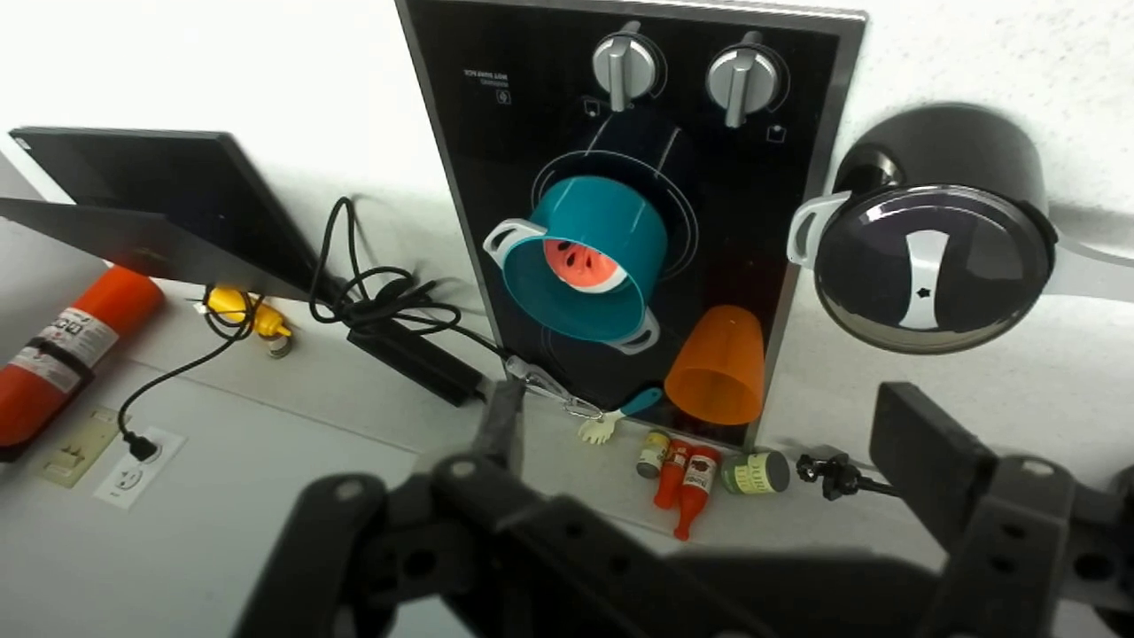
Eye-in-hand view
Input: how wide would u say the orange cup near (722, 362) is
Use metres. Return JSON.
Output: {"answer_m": 0.075}
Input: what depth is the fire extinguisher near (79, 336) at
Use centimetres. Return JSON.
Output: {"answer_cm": 92.7}
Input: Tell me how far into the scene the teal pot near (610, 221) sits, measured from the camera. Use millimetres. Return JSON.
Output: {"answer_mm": 461}
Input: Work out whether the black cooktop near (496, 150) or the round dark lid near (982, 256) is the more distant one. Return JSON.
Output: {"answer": "black cooktop"}
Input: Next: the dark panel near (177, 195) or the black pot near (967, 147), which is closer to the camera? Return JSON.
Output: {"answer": "black pot"}
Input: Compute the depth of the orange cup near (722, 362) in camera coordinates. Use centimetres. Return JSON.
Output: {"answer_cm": 50.3}
